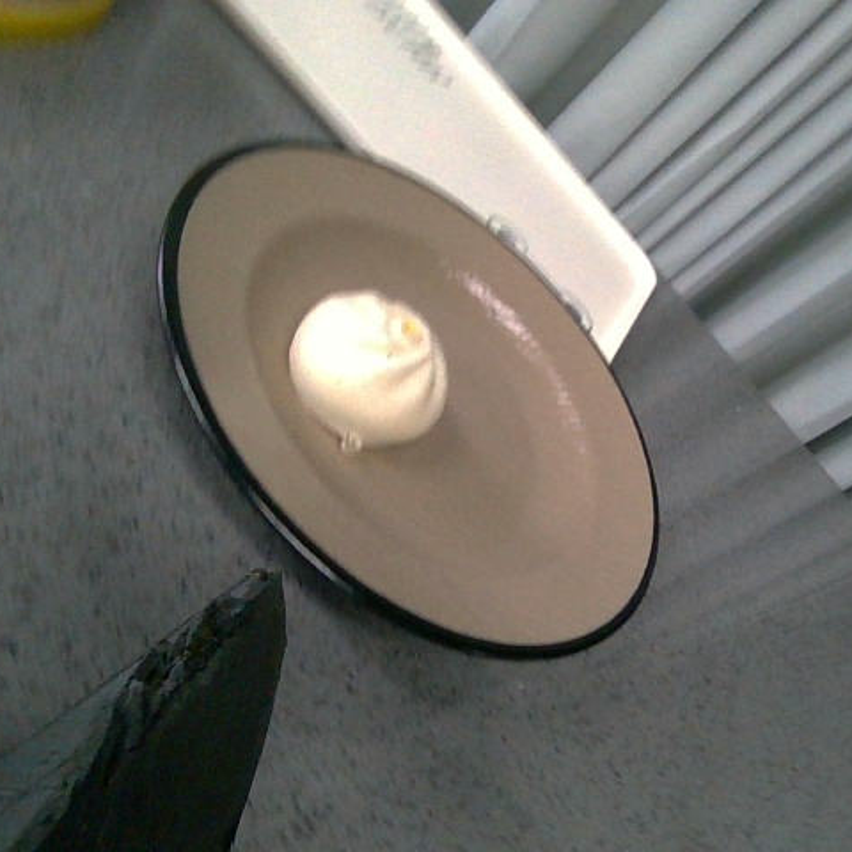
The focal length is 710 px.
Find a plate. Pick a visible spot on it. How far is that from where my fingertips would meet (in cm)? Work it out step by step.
Where the fingertips would meet: at (556, 593), depth ≈ 10.0 cm
Plate: at (503, 533), depth ≈ 26.9 cm
Ahead = object depth - fingertip depth = 26.9 - 10.0 = 16.9 cm
Right of the fingertips ≈ -0.7 cm
Down from the fingertips ≈ 1.5 cm
Straight-line distance = √(ahead² + right² + down²) = √(16.9² + (-0.7)² + 1.5²) = 17.0 cm
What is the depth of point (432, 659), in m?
0.248
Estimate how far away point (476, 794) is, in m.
0.230
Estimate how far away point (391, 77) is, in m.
0.489
